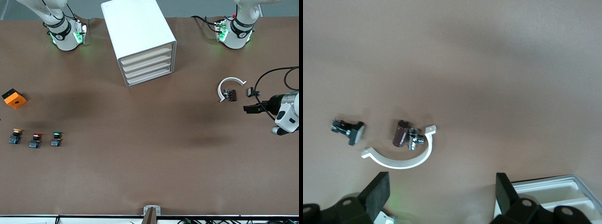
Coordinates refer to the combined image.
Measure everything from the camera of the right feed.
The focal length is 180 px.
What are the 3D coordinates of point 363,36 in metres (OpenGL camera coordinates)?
(-0.165, 0.140, -0.325)

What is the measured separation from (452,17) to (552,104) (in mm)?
319

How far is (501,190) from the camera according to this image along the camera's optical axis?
139 mm

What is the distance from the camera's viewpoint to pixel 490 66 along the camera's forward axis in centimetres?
38.3

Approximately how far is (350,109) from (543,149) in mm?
529

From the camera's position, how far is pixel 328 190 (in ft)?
1.733

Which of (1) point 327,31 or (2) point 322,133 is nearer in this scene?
(1) point 327,31

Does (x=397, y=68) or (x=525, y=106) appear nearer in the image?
(x=397, y=68)

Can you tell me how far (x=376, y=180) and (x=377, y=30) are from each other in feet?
0.934

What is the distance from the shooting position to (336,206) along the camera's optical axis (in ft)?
0.324

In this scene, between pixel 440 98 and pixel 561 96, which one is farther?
pixel 561 96

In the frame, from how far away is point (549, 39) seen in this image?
365 millimetres

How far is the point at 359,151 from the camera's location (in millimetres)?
464

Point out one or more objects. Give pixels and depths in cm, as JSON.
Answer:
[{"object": "brown cylinder", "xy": [400, 132], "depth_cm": 41.5}, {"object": "white curved clip", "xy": [403, 161], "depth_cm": 49.4}]

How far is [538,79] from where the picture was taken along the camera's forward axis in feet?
1.349

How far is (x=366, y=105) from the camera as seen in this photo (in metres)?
0.398

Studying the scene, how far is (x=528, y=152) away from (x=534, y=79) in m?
0.237

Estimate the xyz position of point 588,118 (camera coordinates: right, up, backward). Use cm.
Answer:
(37.0, -1.3, -49.3)
